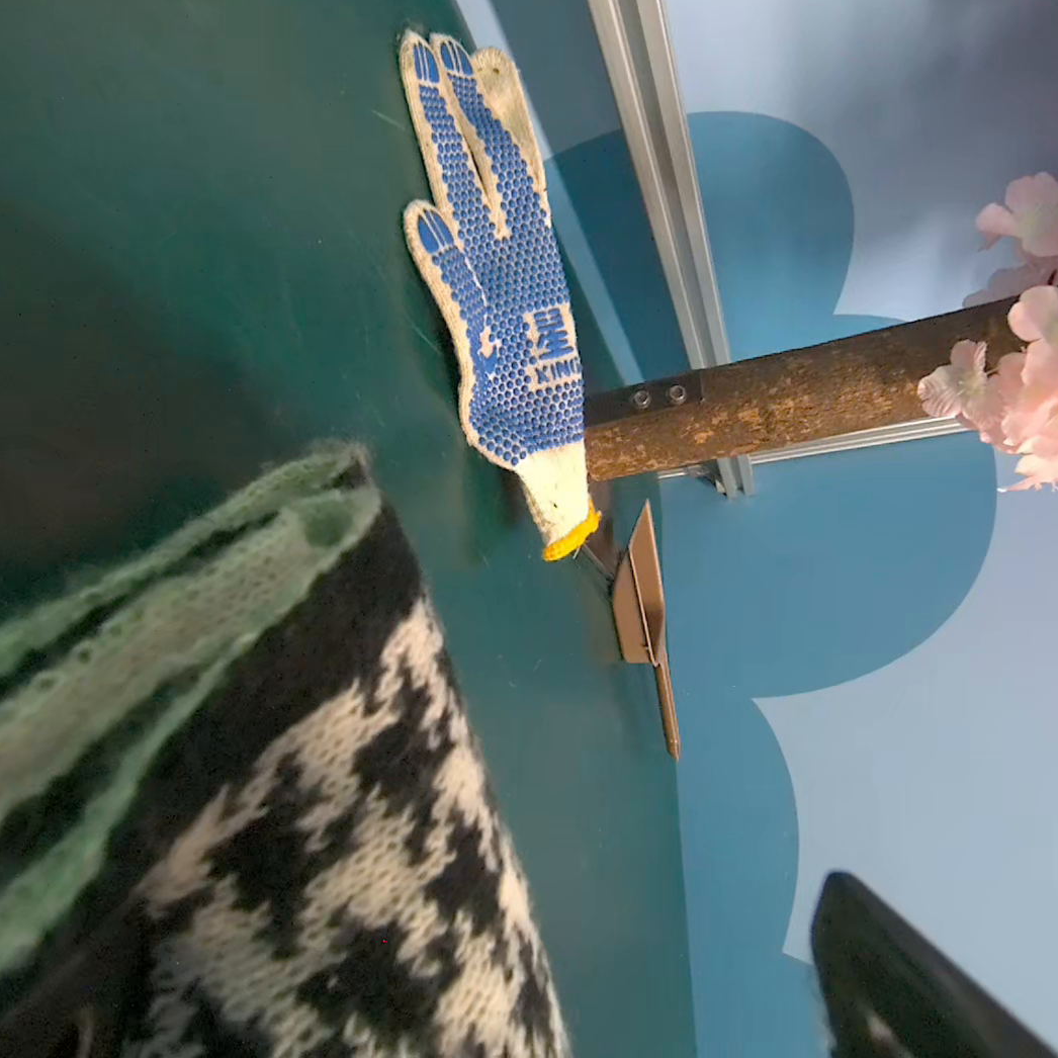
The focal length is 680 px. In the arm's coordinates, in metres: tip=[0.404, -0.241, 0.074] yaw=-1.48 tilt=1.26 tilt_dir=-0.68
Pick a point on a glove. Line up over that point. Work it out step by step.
Glove: at (480, 234)
Going straight down, the gripper lands at: (474, 876)
Gap right in the image ≈ 0.117 m
Gap up in the image ≈ 0.188 m
Image right, in the arm's axes = (cos(yaw), sin(yaw)) = (cos(-1.48), sin(-1.48)) = (0.091, -0.996)
Image up, in the arm's axes = (-sin(yaw), cos(yaw)) = (0.996, 0.091)
Move = gap right × image right + gap up × image up = 0.117 × (0.091, -0.996) + 0.188 × (0.996, 0.091) = (0.198, -0.099) m
New position = tip + move = (0.404, -0.241) + (0.198, -0.099) = (0.602, -0.340) m
Distance to move = √(0.198² + (-0.099)²) = 0.221 m
Lined up before moving (within 0.02 m)? 0.221 ≥ 0.02, so no
